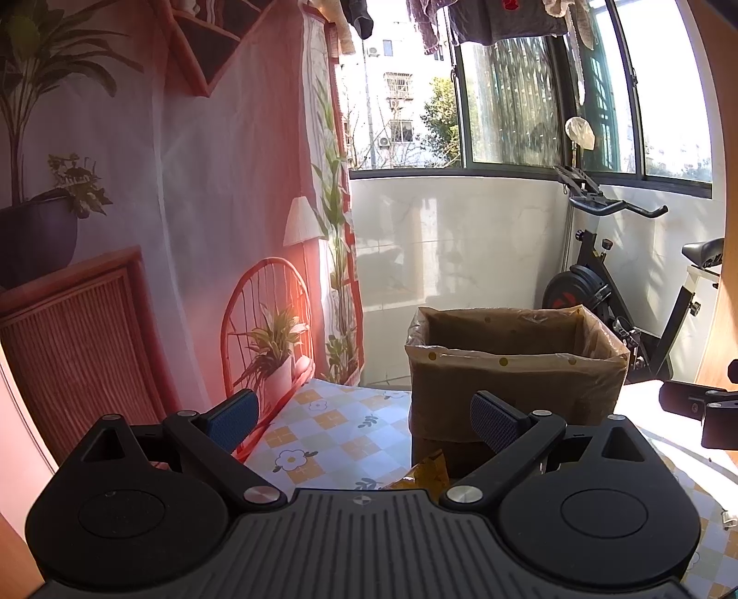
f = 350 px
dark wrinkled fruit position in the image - No dark wrinkled fruit visible
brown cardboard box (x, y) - (516, 369)
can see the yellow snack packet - Yes
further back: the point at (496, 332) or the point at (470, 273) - The point at (470, 273)
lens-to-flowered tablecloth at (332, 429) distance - 629 mm
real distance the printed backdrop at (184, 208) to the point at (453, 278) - 1382 mm
